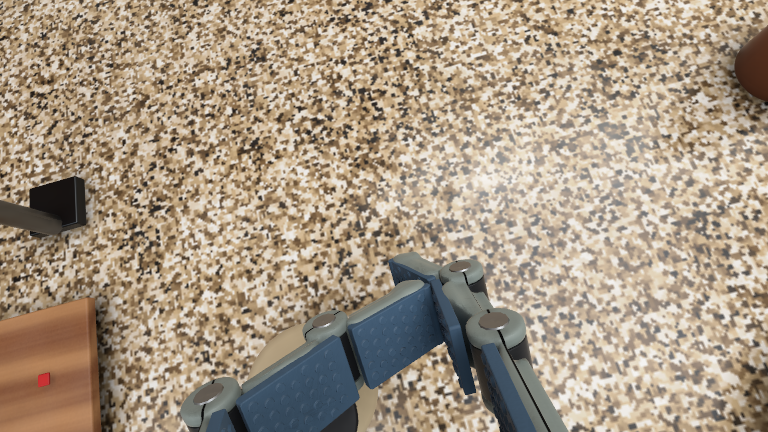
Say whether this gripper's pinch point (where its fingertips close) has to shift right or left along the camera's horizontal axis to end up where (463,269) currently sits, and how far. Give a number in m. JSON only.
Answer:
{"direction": "right", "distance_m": 0.032}

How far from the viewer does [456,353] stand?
4.57 inches

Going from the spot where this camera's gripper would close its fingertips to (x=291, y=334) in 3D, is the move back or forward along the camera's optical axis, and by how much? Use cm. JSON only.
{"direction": "forward", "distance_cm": 4.0}

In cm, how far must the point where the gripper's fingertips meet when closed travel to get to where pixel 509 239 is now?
20.4

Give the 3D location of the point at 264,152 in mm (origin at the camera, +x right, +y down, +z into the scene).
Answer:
(-116, -62, 386)

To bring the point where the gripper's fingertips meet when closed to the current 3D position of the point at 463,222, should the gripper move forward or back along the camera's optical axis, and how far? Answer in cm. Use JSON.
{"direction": "forward", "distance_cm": 17.9}

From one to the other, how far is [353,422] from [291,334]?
0.268ft

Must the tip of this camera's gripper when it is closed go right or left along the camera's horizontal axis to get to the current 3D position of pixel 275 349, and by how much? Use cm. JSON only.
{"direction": "left", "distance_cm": 5.3}

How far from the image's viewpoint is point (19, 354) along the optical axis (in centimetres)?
34.1

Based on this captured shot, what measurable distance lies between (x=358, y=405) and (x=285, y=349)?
0.148ft

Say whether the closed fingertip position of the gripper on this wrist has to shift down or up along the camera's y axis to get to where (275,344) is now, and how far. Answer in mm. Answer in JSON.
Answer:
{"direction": "down", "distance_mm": 31}

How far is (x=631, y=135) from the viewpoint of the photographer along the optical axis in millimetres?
350

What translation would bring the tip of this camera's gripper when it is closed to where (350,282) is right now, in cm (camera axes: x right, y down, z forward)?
(-2.6, 2.2, 17.8)

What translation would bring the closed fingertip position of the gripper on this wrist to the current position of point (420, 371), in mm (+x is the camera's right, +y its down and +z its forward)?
(32, 90, 154)

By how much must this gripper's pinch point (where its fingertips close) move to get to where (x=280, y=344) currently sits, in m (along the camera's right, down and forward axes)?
(-0.050, 0.030, 0.036)

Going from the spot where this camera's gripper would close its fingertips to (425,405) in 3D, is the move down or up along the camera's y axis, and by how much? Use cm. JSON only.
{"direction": "down", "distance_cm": 11.4}

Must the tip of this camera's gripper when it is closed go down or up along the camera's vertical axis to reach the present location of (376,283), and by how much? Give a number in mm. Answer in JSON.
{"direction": "down", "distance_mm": 22}

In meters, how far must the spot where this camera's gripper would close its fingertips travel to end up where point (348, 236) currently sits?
0.19

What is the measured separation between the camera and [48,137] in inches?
16.49

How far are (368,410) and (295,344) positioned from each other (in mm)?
50
